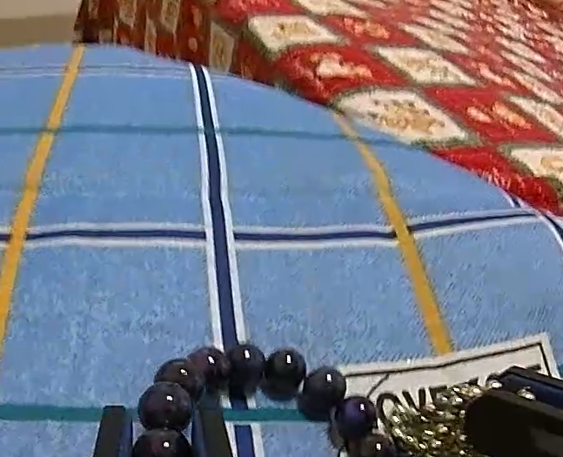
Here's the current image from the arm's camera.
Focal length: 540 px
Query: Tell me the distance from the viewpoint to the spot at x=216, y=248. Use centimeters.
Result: 20.8
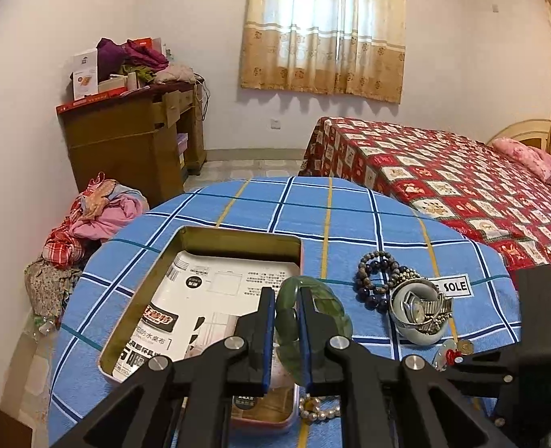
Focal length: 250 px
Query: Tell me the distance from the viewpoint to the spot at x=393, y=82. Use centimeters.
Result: 185.5
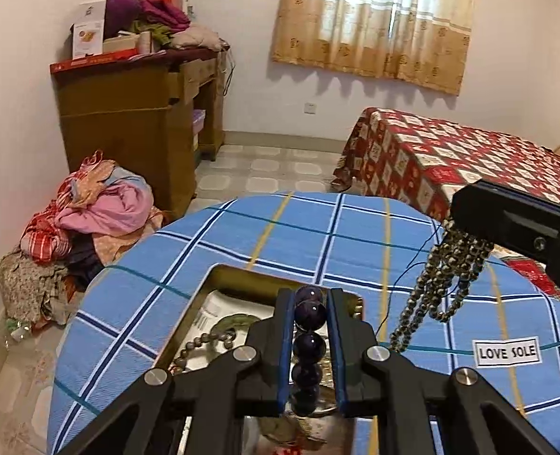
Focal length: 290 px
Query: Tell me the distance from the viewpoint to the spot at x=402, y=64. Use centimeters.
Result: 174.1
